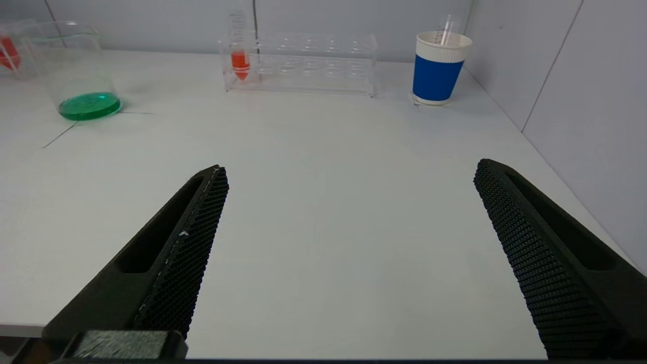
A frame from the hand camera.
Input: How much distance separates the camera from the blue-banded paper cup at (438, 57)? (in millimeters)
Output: approximately 452 mm
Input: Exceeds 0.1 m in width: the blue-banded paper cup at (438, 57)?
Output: no
